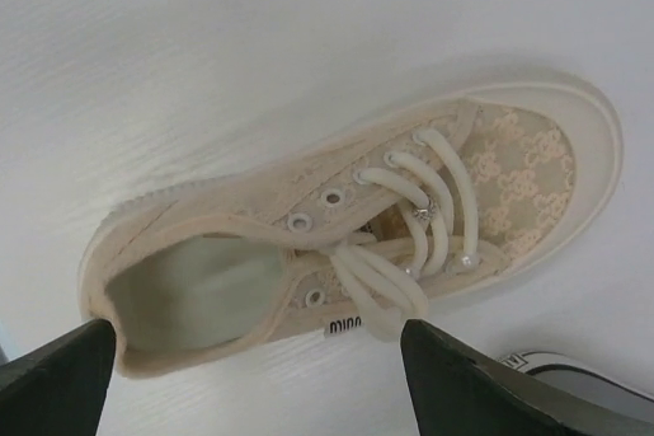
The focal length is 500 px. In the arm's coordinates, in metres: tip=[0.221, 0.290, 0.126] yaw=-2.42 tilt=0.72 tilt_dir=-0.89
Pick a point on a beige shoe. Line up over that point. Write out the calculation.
Beige shoe: pixel (442, 198)
Going straight down, the gripper lands at: (253, 294)
Error right in the picture ≈ 0.070 m
Error up in the picture ≈ 0.037 m
Picture right, in the arm's axes = (cos(yaw), sin(yaw)) = (cos(-2.42), sin(-2.42)) = (-0.751, -0.661)
Picture up, in the arm's axes = (-sin(yaw), cos(yaw)) = (0.661, -0.751)
Move = error right × picture right + error up × picture up = 0.070 × (-0.751, -0.661) + 0.037 × (0.661, -0.751) = (-0.028, -0.074) m
Target = tip + move = (0.221, 0.290) + (-0.028, -0.074) = (0.193, 0.216) m
Distance to move = √((-0.028)² + (-0.074)²) = 0.079 m
Already lined up (within 0.02 m)? 0.079 ≥ 0.02, so no
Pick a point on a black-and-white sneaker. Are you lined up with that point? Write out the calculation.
Black-and-white sneaker: pixel (564, 373)
Going straight down, the gripper lands at: (253, 294)
Error right in the picture ≈ 0.155 m
Error up in the picture ≈ -0.049 m
Picture right, in the arm's axes = (cos(yaw), sin(yaw)) = (cos(-2.42), sin(-2.42)) = (-0.751, -0.661)
Picture up, in the arm's axes = (-sin(yaw), cos(yaw)) = (0.661, -0.751)
Move = error right × picture right + error up × picture up = 0.155 × (-0.751, -0.661) + (-0.049) × (0.661, -0.751) = (-0.149, -0.066) m
Target = tip + move = (0.221, 0.290) + (-0.149, -0.066) = (0.072, 0.224) m
Distance to move = √((-0.149)² + (-0.066)²) = 0.163 m
Lined up (within 0.02 m)? 0.163 ≥ 0.02, so no
